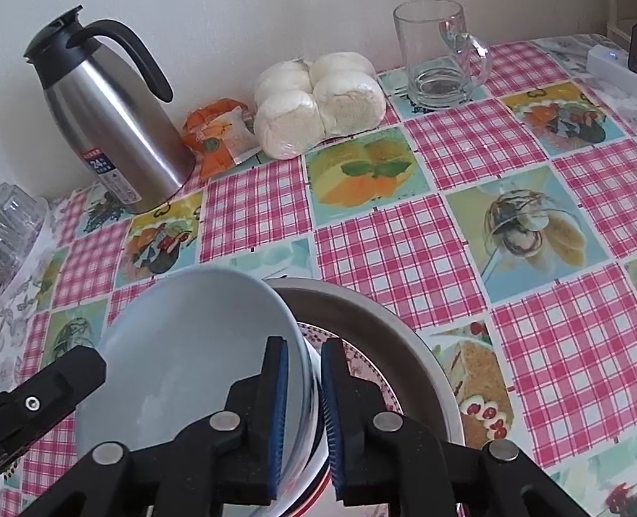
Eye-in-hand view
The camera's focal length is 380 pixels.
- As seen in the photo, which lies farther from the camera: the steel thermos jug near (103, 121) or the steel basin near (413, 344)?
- The steel thermos jug.
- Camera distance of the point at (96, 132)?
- 0.367 m.
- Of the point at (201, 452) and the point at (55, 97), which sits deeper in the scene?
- The point at (55, 97).
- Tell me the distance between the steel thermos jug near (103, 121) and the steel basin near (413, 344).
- 0.395 m.
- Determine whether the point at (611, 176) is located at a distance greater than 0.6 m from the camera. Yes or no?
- No.
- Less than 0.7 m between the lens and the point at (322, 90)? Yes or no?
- Yes.
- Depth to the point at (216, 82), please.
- 0.508 m.
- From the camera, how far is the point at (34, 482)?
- 0.269 m.
